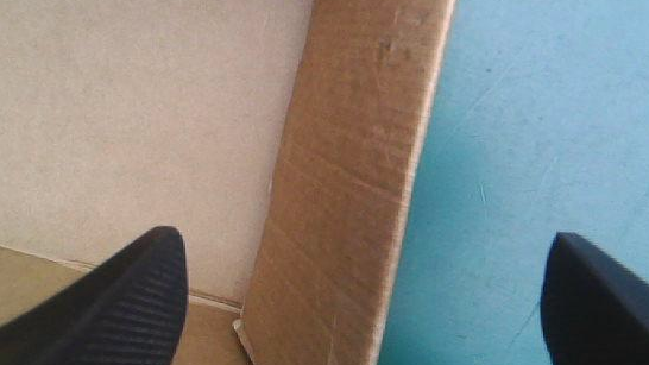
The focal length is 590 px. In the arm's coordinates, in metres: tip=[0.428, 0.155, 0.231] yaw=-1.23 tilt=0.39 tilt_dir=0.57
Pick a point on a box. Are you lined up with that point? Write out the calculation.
Box: pixel (213, 37)
Where the gripper would land: (375, 237)
Gap right in the image ≈ -0.084 m
Gap up in the image ≈ 0.070 m
Image right, in the arm's axes = (cos(yaw), sin(yaw)) = (cos(-1.23), sin(-1.23)) = (0.334, -0.942)
Image up, in the arm's axes = (-sin(yaw), cos(yaw)) = (0.942, 0.334)
Move = gap right * image right + gap up * image up = -0.084 * (0.334, -0.942) + 0.070 * (0.942, 0.334) = (0.038, 0.103) m
Target = tip + move = (0.428, 0.155) + (0.038, 0.103) = (0.466, 0.258) m
Distance to move = sqrt(0.038^2 + 0.103^2) = 0.110 m
Lined up (within 0.02 m)? 0.110 >= 0.02, so no
